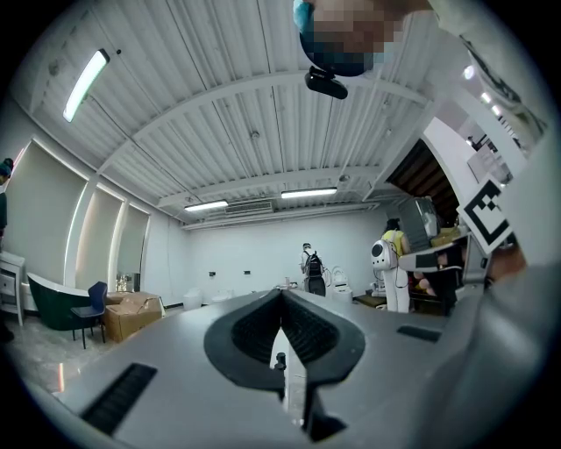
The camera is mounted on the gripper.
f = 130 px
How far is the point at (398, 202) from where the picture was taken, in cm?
It's about 361.0 cm away.
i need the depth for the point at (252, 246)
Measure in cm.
393.3 cm from the camera.
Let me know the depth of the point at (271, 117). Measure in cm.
The depth is 151.0 cm.
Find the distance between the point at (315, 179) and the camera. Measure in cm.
Around 255.9 cm.
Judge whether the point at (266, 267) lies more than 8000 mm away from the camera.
no
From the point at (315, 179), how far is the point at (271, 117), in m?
I'd say 1.448 m.
